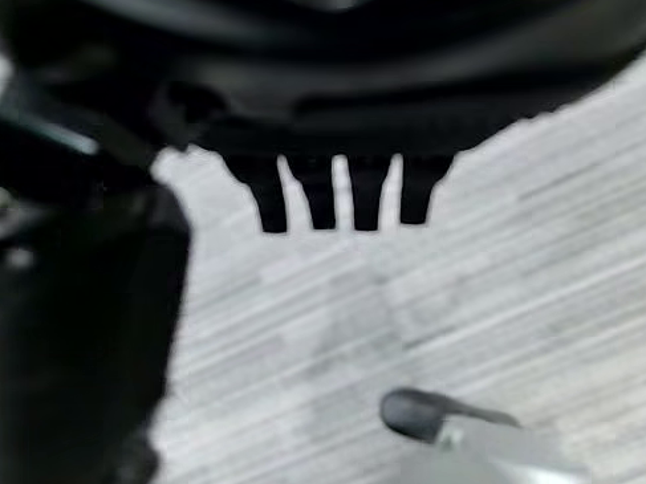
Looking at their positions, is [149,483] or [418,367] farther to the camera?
[418,367]

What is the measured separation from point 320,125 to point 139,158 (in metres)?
0.029

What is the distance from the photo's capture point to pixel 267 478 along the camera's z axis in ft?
2.132

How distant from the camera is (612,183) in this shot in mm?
562

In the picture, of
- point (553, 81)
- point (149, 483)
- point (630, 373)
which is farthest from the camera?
point (630, 373)

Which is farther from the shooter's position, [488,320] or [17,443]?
[488,320]

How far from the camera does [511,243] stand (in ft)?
1.934

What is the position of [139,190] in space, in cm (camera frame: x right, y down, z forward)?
(-2.9, -0.8, 6.6)

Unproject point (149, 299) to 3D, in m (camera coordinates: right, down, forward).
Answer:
(-0.030, 0.010, 0.071)

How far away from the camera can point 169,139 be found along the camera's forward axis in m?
0.068

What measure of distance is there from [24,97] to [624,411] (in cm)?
71.8

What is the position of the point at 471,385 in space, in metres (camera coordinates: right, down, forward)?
(0.228, 0.220, 0.594)

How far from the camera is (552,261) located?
57.1 centimetres

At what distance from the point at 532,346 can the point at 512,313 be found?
55 millimetres

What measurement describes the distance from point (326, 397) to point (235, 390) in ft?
0.507

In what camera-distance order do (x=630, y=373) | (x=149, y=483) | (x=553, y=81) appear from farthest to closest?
(x=630, y=373) → (x=149, y=483) → (x=553, y=81)

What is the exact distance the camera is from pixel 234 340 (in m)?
0.681

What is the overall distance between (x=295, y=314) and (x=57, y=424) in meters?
0.595

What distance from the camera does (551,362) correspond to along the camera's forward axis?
56.1 cm

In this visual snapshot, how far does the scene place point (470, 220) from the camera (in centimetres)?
61.1

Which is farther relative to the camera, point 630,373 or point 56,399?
point 630,373

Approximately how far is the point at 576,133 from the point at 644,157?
101 mm

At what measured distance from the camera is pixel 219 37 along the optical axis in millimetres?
53
